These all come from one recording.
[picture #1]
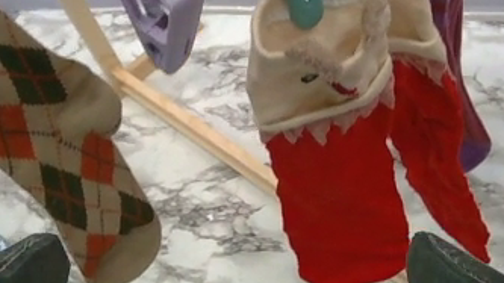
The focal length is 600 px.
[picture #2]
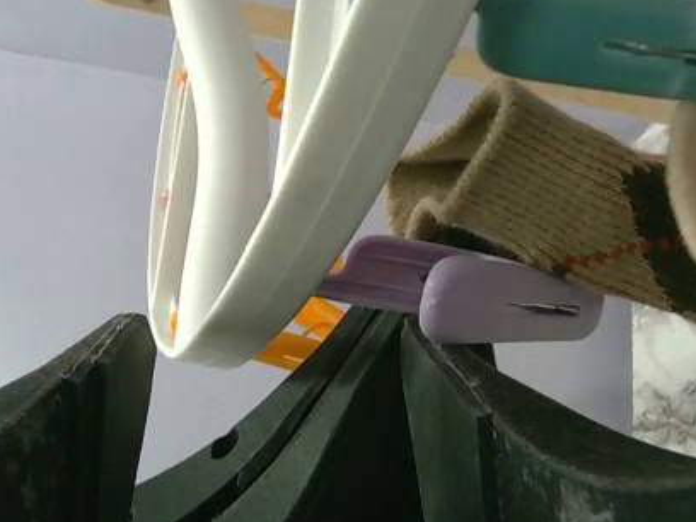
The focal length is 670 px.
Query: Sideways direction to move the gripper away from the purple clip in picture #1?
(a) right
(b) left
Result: (a) right
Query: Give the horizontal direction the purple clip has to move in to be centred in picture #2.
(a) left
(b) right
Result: (a) left
